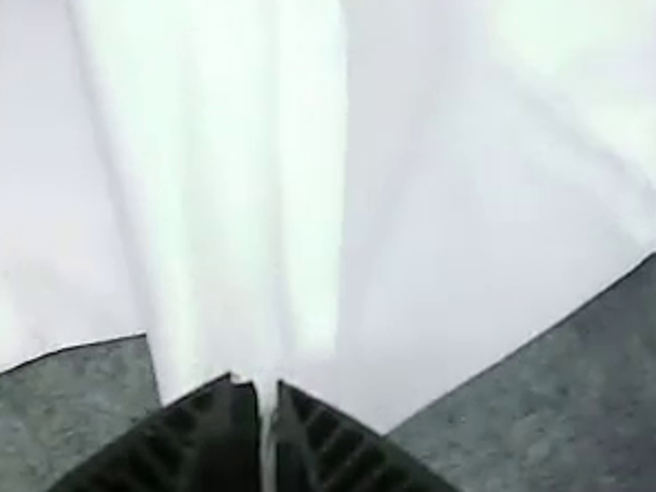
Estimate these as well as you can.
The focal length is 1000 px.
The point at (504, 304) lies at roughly 227 millimeters from the camera.
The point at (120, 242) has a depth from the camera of 238 millimeters.
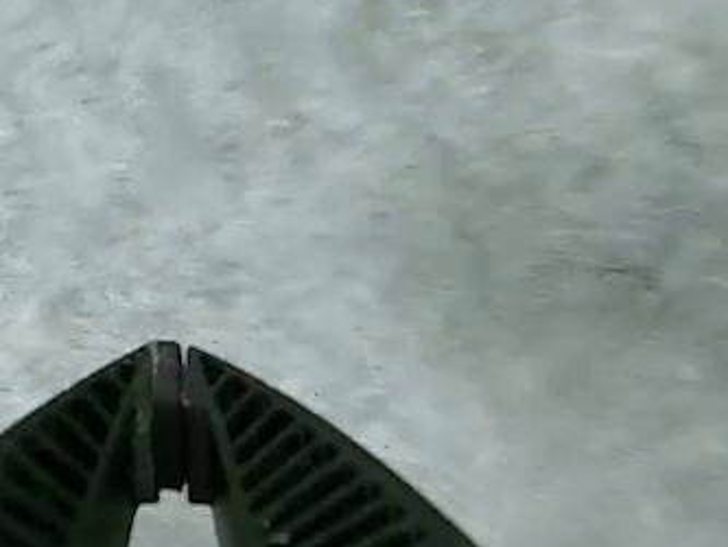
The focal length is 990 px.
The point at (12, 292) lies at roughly 197 millimeters from the camera.
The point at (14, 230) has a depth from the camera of 193 millimeters.
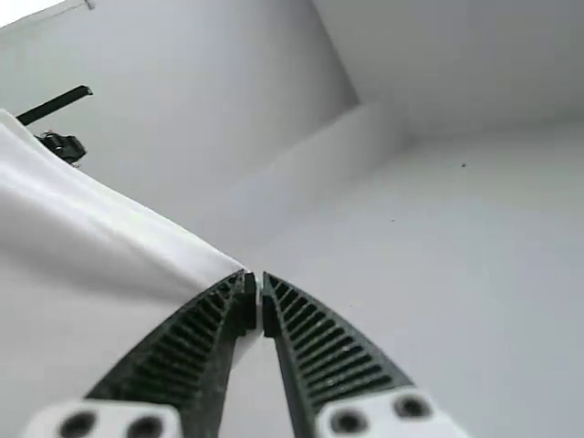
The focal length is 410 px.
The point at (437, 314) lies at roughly 430 millimeters from the camera.
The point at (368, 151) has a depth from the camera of 1022 millimeters.
